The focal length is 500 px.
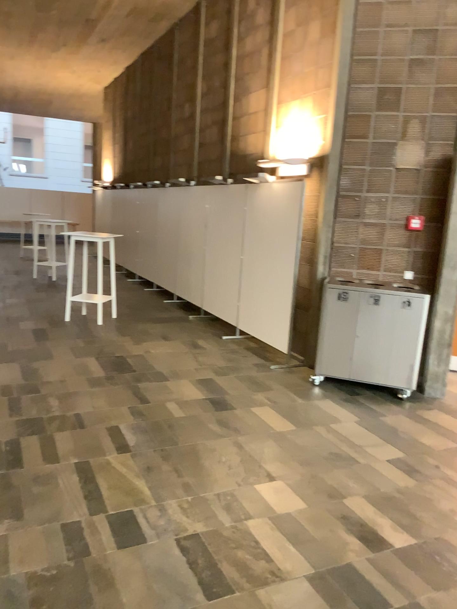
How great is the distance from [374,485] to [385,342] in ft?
5.79

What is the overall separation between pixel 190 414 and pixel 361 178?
2.83 meters

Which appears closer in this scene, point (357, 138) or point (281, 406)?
point (281, 406)

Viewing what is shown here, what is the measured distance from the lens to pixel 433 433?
3877 millimetres

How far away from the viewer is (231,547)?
7.93 feet

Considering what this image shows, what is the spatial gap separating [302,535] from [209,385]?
2144 mm

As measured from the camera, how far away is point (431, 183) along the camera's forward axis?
4.81 metres

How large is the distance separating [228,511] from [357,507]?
74 cm

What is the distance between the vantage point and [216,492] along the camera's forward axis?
288cm

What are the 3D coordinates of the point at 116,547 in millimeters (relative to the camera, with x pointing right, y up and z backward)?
(-520, -1170, -2367)

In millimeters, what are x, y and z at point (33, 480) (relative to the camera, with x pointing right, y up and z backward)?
(-1108, -1043, -2879)

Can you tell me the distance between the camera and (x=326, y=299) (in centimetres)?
470

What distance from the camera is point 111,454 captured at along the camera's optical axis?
10.6 feet

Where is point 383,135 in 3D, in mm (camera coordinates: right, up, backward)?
(1505, 1570, -4883)

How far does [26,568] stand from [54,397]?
1.99 metres

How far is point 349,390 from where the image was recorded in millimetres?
4707

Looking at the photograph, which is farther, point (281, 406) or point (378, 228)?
point (378, 228)

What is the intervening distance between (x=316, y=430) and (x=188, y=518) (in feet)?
4.90

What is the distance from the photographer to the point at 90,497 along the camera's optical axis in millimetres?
2752

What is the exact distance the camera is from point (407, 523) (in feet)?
8.89
